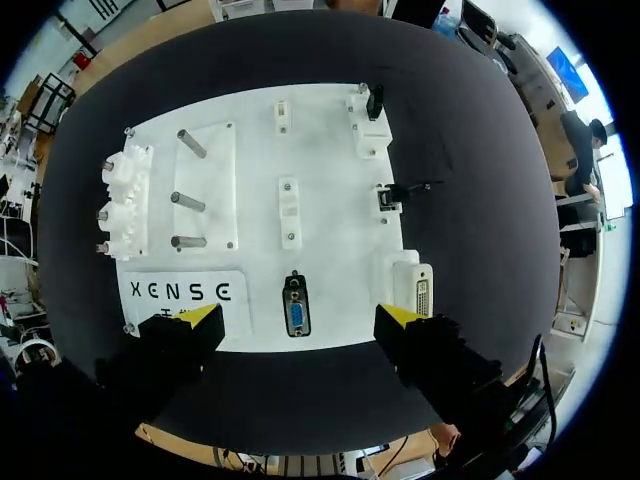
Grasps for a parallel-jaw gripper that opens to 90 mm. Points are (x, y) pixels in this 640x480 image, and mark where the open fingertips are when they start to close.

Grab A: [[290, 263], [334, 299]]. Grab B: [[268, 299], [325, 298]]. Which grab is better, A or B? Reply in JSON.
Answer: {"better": "B", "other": "slips"}

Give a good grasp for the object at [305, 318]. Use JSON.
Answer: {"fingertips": [[271, 303], [322, 298]]}

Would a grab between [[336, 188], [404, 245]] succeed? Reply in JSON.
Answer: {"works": false, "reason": "slips"}

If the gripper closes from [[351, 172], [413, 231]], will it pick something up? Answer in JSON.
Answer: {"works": true}

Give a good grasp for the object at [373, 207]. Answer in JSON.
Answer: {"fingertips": [[369, 176], [397, 228]]}

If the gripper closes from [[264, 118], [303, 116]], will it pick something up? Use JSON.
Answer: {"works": true}

